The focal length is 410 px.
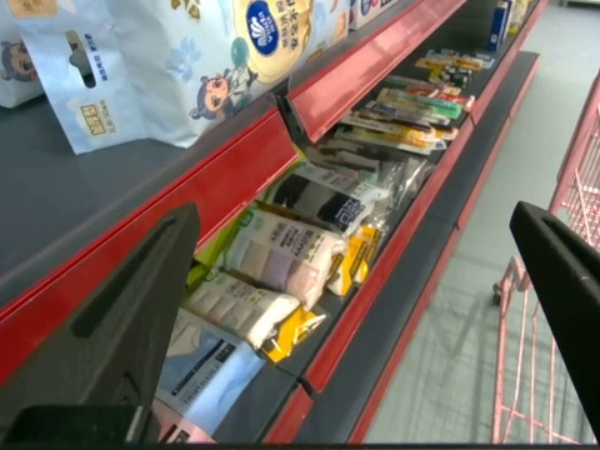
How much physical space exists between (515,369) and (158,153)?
3.699 ft

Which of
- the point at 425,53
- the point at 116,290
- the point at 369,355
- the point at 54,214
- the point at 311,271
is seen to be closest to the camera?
the point at 116,290

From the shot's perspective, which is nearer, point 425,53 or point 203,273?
point 203,273

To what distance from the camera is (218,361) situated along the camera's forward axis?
553 mm

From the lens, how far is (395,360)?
100.5 cm

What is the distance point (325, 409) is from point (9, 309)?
2.721ft

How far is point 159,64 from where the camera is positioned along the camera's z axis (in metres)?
0.220

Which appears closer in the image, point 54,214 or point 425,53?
point 54,214

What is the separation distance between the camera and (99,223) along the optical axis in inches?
8.01

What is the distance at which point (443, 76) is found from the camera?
1215 mm

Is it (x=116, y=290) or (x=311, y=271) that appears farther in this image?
(x=311, y=271)

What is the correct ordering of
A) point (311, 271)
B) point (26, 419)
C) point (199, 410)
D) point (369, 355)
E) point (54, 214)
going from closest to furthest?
point (26, 419) → point (54, 214) → point (199, 410) → point (311, 271) → point (369, 355)

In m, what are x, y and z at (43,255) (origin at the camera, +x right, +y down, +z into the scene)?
(-0.112, 0.014, 0.187)

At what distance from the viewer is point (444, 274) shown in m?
1.288

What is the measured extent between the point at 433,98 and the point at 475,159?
1.684ft

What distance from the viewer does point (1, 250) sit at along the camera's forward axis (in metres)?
0.191

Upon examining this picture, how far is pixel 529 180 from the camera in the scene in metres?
1.627

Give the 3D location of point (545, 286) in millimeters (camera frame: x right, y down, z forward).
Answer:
(65, 17, 105)

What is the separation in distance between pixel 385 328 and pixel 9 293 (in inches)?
37.18

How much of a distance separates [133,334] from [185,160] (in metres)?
0.167

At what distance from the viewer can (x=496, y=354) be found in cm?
107.2

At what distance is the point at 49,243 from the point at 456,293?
122.6 cm

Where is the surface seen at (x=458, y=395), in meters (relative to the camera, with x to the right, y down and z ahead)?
(0.406, 0.439, 1.022)
